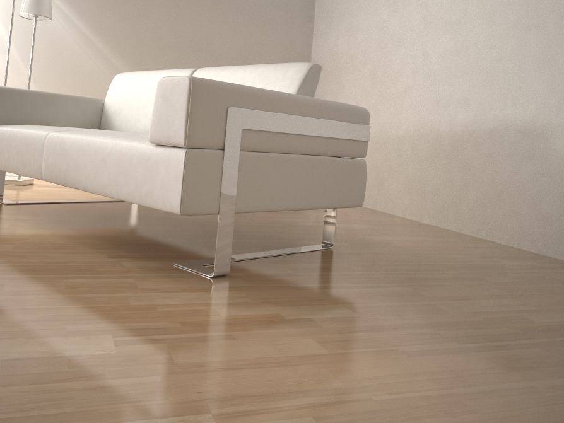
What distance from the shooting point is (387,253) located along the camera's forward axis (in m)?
2.29

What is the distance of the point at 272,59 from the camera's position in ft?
15.6

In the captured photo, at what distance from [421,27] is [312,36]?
1.64m

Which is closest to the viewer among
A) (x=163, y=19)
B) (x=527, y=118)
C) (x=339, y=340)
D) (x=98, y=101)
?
(x=339, y=340)

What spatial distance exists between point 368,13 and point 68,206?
8.33 ft

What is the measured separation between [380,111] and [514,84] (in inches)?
47.6

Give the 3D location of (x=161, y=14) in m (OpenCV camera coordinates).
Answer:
(-0.99, -1.61, 4.32)

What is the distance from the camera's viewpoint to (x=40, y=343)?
108cm

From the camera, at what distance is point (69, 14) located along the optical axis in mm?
4060

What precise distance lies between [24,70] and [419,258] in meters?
3.28

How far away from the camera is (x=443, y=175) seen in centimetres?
322

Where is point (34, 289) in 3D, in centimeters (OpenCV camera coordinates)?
(-61, 19, 141)

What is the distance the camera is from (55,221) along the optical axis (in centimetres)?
236

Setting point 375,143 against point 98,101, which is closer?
point 98,101

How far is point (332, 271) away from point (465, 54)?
1.78 meters

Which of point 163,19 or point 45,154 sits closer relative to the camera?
point 45,154

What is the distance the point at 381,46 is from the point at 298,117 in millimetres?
2250

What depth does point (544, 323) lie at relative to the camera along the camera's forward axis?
151cm

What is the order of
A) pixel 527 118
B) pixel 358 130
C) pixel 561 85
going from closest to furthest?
pixel 358 130, pixel 561 85, pixel 527 118

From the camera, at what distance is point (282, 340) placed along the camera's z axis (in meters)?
1.21

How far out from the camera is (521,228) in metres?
2.71

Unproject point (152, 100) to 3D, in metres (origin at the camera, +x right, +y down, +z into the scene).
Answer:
(-0.65, -0.55, 2.69)

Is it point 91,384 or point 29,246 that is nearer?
point 91,384
